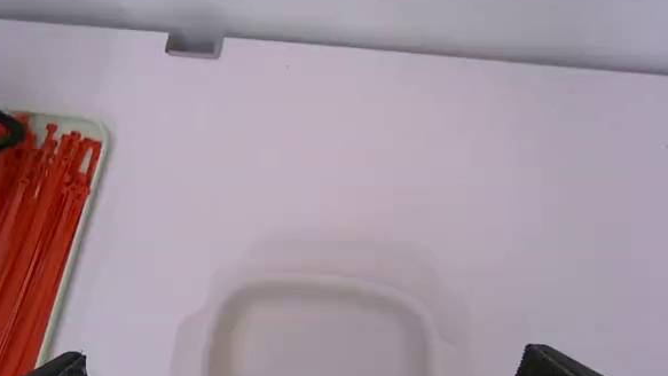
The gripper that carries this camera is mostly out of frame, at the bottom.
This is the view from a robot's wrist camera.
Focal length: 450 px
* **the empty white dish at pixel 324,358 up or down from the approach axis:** down
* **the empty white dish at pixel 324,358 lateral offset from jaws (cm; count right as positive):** 1.8
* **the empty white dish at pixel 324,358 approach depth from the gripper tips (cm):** 23.1
